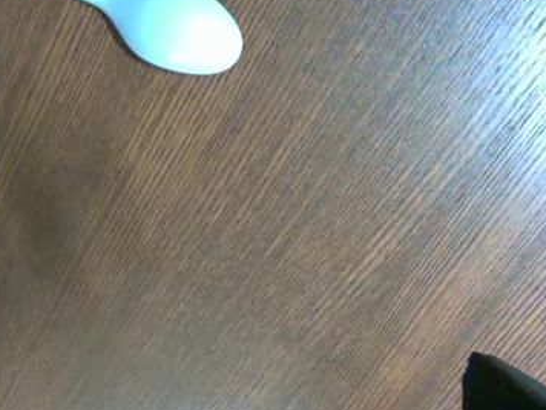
Query: What is the Euclidean distance between pixel x=20, y=19 and pixel x=152, y=271?
(a) 122 millimetres
(b) 76 millimetres
Result: a
Query: In this image, which is closer: pixel x=152, y=271 or pixel x=20, y=19?
(a) pixel x=152, y=271
(b) pixel x=20, y=19
Result: b
Query: Give the depth of pixel x=523, y=143 relative to the camera.
(a) 212 millimetres
(b) 416 millimetres
Result: a
Query: Depth estimate for pixel x=278, y=346, please.
(a) 237 millimetres
(b) 145 millimetres
Result: a
Query: What's the camera depth reading for pixel x=92, y=406?
(a) 124 millimetres
(b) 62 millimetres
(c) 246 millimetres
Result: c
Query: Depth to pixel x=339, y=303, please.
(a) 23 millimetres
(b) 49 millimetres
(c) 231 millimetres
(d) 106 millimetres
Result: c
Query: How far does the camera sit from pixel x=203, y=360?
(a) 239 millimetres
(b) 352 millimetres
(c) 521 millimetres
Result: a
